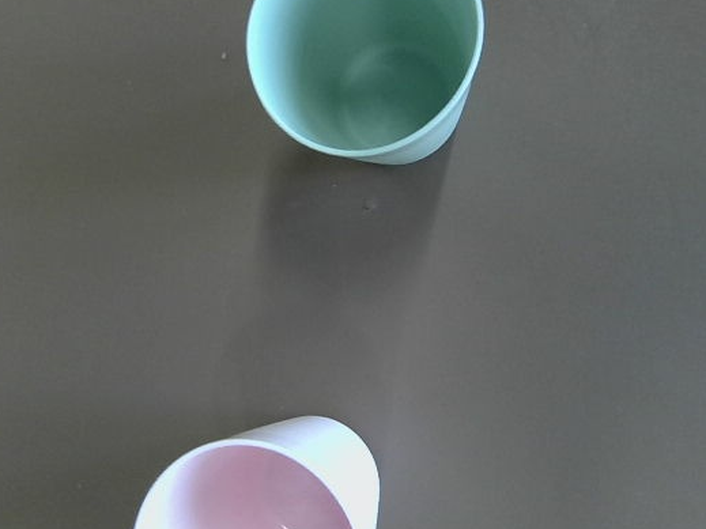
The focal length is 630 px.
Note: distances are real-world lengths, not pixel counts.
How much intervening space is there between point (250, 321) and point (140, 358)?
57mm

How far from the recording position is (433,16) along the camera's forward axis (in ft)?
0.780

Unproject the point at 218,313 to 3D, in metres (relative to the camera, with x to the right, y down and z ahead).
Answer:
(-0.062, 0.022, 0.293)

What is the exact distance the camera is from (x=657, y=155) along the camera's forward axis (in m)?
0.253

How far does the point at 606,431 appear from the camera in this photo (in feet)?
0.841

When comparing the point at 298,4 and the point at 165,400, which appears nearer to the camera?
the point at 298,4

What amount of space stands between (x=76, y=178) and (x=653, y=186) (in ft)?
0.868

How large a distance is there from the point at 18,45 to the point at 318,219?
0.182 metres

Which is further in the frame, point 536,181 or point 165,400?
point 165,400

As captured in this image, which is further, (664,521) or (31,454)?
(31,454)

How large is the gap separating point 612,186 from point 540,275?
0.047 meters

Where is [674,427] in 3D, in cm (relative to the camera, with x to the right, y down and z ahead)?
(12.9, 6.6, 25.1)

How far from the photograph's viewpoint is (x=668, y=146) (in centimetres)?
25.3

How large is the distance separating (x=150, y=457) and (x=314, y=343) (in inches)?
3.76

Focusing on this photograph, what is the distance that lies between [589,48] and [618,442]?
0.164 metres

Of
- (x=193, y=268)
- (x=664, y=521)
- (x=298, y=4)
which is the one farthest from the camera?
(x=193, y=268)

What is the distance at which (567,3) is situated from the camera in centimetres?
26.2

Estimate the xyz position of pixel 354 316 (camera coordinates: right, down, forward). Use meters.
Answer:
(0.001, 0.023, 0.279)

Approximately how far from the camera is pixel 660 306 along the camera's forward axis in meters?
0.253

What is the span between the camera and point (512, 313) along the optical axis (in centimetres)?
26.5

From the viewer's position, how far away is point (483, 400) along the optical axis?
0.267 metres

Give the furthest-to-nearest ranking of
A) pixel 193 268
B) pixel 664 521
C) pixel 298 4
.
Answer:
pixel 193 268
pixel 664 521
pixel 298 4

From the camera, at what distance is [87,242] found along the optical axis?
0.308 metres
